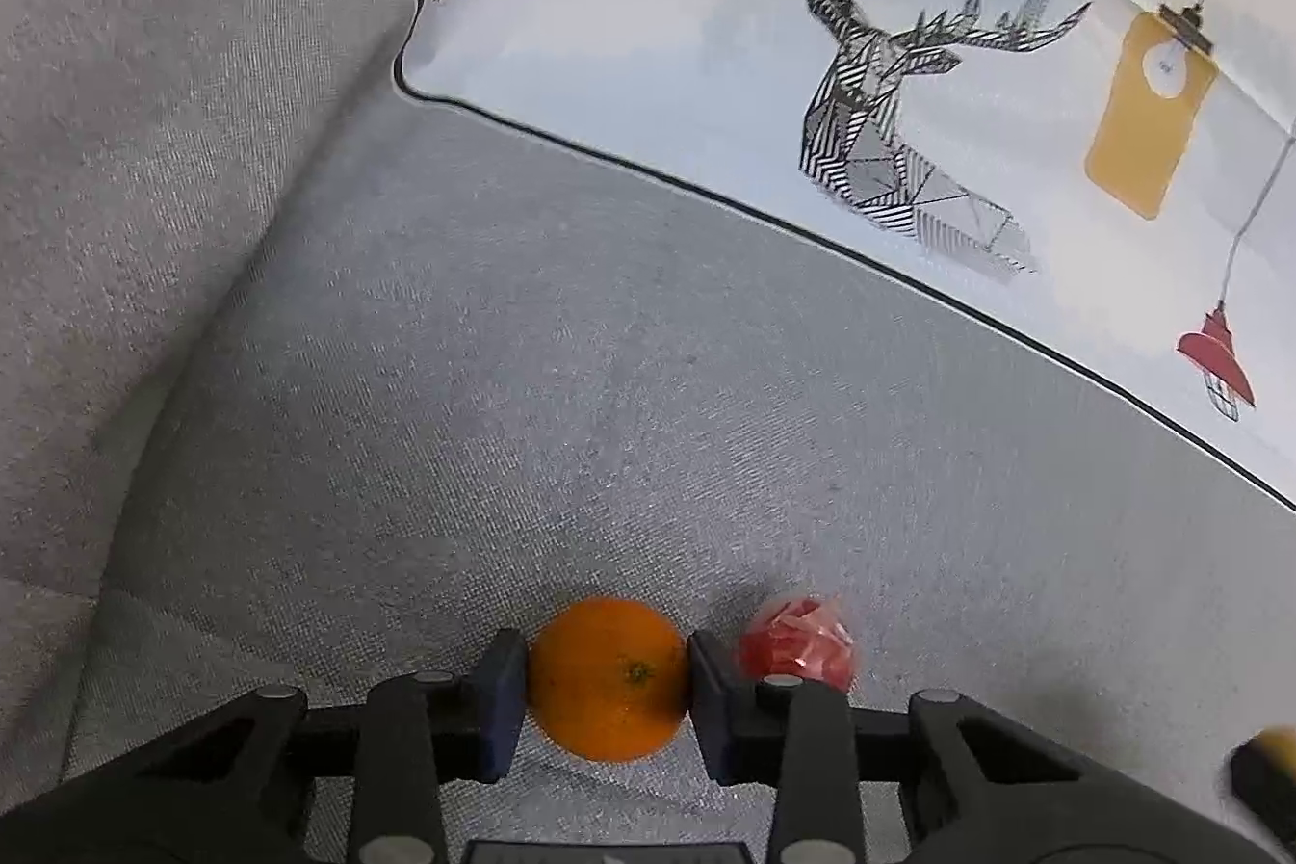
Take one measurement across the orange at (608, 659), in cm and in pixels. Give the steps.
Real span ~ 3.7 cm
Opposite edges: (605, 761), (610, 598)
Span in the image = sqrt((610 - 605)**2 + (761 - 598)**2) = 163 px
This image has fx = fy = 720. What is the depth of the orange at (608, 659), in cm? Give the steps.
Distance from the camera = focal length * real span / span in the image = 720 * 3.7 / 163 = 16.3 cm
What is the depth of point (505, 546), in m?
0.18
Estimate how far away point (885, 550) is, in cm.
20.9
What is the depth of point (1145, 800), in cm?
5.8
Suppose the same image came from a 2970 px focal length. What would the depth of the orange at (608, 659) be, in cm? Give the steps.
Distance from the camera = focal length * real span / span in the image = 2970 * 3.7 / 163 = 67.4 cm
